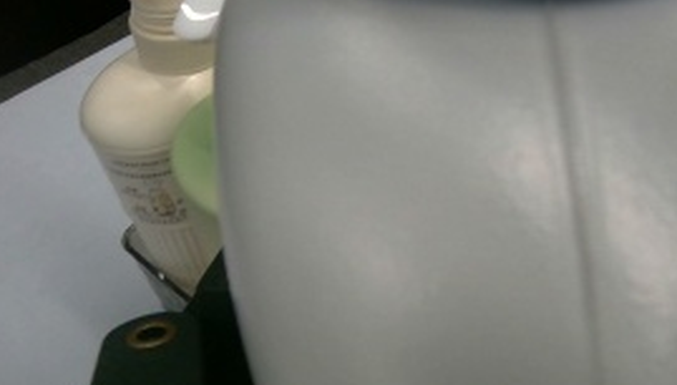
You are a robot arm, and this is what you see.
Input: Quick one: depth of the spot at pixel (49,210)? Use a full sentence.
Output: The depth of the spot at pixel (49,210) is 42.9 centimeters.
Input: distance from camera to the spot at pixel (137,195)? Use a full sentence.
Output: Seen from the camera, the spot at pixel (137,195) lies at a depth of 25.3 centimeters.
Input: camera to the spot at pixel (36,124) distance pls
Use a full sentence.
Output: The camera sees the spot at pixel (36,124) at a depth of 49.2 centimeters.
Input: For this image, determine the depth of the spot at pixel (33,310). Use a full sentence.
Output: Relative to the camera, the spot at pixel (33,310) sits at a depth of 37.6 centimeters.
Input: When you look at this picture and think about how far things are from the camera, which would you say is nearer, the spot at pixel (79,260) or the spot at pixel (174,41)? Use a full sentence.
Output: Between the spot at pixel (79,260) and the spot at pixel (174,41), the one more in the foreground is the spot at pixel (174,41).
